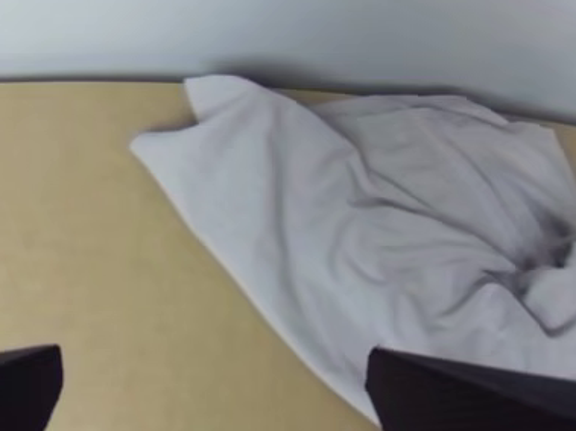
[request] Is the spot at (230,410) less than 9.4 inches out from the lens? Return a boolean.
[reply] false
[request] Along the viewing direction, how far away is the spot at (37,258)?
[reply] 311 millimetres
